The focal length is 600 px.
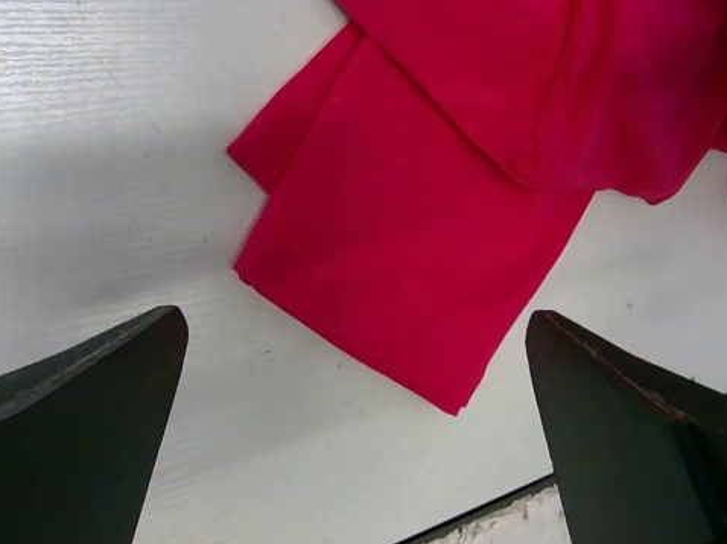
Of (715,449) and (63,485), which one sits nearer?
(715,449)

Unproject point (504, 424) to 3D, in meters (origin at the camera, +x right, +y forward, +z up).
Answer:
(0.077, 0.325, -0.083)

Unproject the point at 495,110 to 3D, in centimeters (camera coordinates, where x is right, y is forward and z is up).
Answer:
(5.7, 25.3, 7.0)

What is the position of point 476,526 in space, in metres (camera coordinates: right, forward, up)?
(0.063, 0.331, -0.141)

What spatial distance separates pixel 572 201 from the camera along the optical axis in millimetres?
301

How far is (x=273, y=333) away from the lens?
248 millimetres

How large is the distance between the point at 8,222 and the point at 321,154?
4.38 inches

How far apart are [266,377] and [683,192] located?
27.5 cm

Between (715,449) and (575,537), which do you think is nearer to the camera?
(715,449)

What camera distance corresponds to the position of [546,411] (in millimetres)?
135

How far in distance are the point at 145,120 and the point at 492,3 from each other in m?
0.143

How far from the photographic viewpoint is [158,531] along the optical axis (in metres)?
0.243

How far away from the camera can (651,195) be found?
12.50 inches

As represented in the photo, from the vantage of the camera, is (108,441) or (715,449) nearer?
(715,449)

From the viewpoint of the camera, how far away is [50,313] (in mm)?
207

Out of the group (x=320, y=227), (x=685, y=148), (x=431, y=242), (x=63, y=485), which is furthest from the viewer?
(x=685, y=148)

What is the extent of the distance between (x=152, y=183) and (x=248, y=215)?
37mm

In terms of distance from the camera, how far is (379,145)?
245 mm

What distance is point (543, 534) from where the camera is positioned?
359 millimetres

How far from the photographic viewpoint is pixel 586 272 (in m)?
0.330

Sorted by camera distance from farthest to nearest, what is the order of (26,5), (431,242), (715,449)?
(431,242), (26,5), (715,449)

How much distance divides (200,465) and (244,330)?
0.193ft

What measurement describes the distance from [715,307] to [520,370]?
17.5cm
